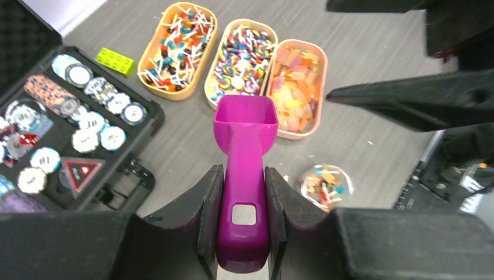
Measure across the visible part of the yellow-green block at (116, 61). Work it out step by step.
Physical size ≈ 6.9 cm
Edges: (99, 53), (132, 69)
Size in the image = sqrt((132 - 99)^2 + (69 - 53)^2) = 37 px
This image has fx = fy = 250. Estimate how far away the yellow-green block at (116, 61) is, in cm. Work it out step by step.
Distance from the camera = focal length * physical size / size in the image = 250 * 6.9 / 37 = 46.6 cm
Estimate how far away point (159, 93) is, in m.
0.46
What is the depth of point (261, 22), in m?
0.54
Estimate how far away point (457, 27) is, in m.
0.16
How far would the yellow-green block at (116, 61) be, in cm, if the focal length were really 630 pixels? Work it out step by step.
Distance from the camera = focal length * physical size / size in the image = 630 * 6.9 / 37 = 117.5 cm
